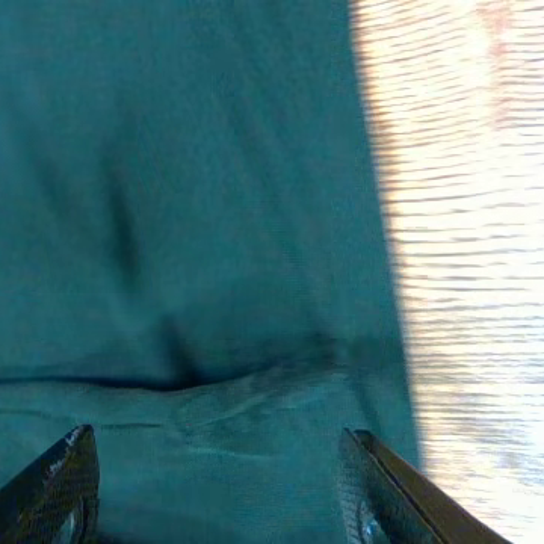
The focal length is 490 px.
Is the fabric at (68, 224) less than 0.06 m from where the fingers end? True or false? False
